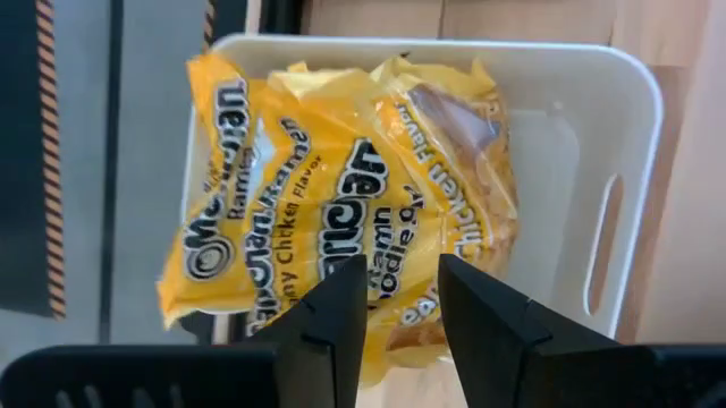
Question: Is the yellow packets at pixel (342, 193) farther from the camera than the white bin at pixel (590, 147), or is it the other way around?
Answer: the white bin

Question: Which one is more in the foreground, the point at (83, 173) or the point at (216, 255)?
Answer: the point at (216, 255)

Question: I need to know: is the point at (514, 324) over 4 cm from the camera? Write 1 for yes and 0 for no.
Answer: 1

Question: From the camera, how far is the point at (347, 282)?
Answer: 8.4 cm

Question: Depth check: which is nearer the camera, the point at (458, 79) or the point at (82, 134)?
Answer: the point at (458, 79)

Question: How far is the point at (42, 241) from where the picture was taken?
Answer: 161.6 cm

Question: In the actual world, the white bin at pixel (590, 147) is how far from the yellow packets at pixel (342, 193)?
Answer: 14.6 cm

